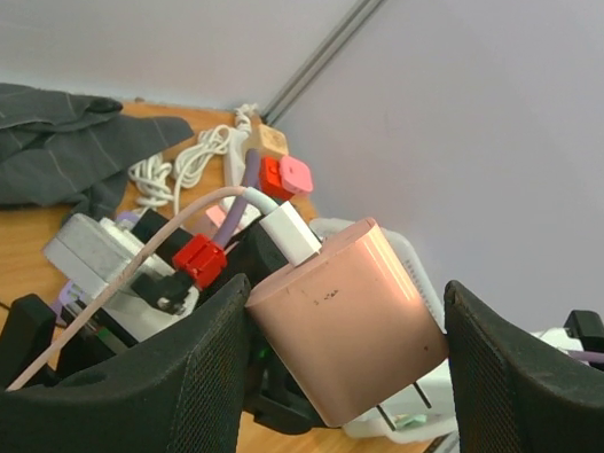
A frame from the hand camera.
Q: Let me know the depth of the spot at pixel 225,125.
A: I'd estimate 34.7 inches.
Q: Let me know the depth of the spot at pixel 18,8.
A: I'd estimate 24.3 inches.
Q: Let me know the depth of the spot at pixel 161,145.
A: I'd estimate 28.6 inches.
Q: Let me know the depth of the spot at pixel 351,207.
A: I'd estimate 39.5 inches.
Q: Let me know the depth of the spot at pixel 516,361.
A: I'd estimate 3.1 inches.
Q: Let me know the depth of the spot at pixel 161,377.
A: I'd estimate 3.0 inches.
